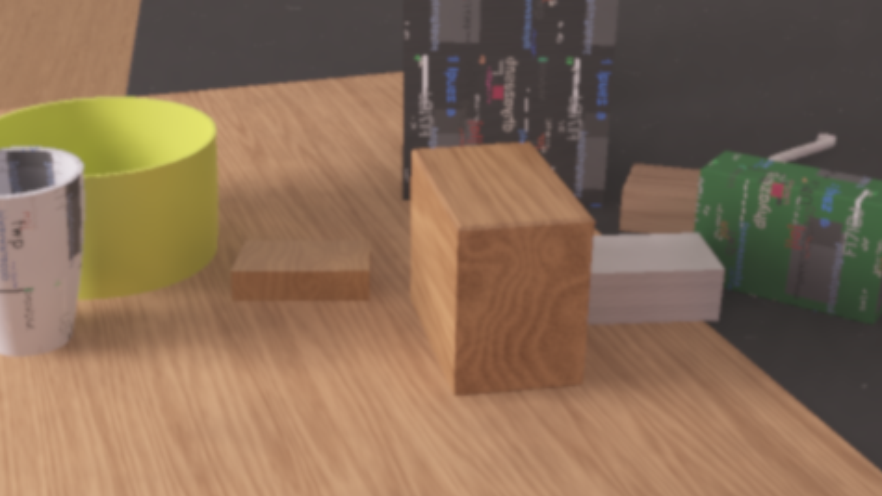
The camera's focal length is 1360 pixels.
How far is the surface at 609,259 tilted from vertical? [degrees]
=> 90
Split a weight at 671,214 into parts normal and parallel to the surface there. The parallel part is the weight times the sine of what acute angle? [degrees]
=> 90
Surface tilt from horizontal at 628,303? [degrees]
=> 90
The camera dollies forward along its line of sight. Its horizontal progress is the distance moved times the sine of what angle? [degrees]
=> 66
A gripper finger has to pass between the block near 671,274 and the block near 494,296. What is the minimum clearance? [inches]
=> 0.3
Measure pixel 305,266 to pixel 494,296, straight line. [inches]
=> 5.4
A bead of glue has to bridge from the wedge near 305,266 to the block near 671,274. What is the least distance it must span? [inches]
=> 3.5
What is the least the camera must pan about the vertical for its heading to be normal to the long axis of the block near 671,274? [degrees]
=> 6
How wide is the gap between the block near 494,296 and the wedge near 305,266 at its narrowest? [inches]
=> 0.8
